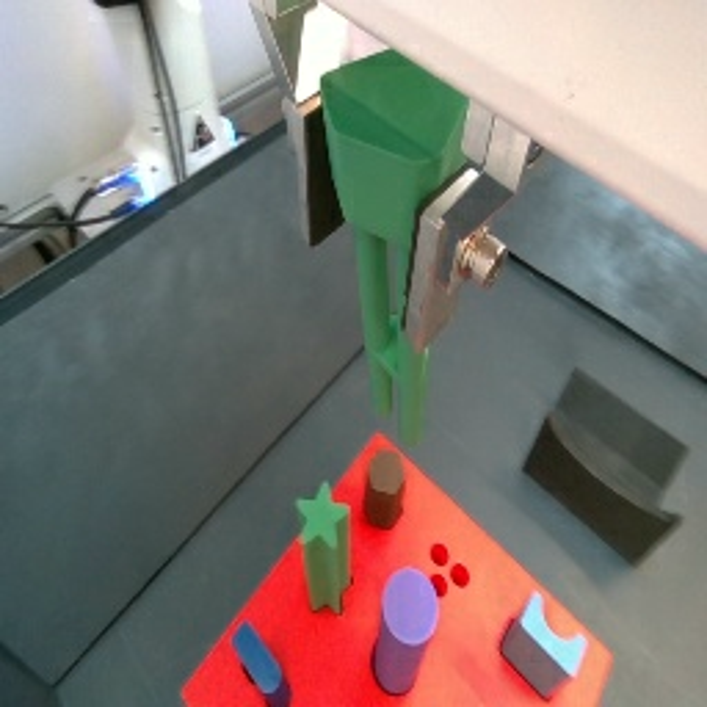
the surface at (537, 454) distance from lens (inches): 17.0
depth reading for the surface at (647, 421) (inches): 17.5
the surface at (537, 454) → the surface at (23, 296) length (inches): 18.8
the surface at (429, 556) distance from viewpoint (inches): 14.3
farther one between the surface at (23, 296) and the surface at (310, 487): surface at (310, 487)
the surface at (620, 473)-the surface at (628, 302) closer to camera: surface at (620, 473)
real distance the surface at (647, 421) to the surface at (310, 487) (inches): 13.9
